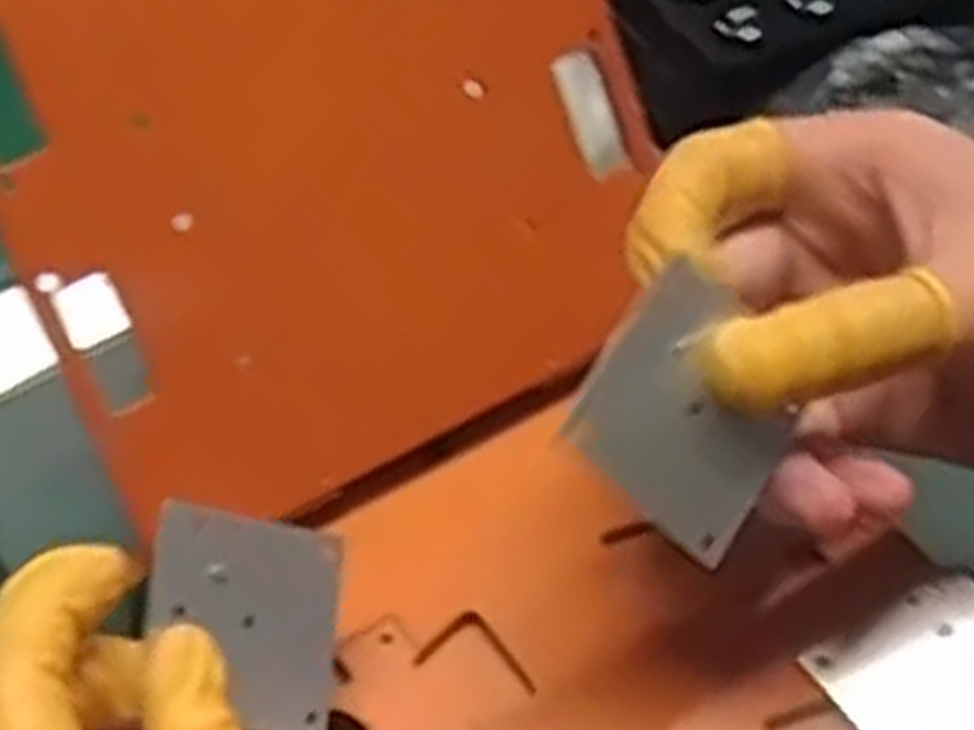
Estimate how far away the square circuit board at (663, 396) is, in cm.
29.6
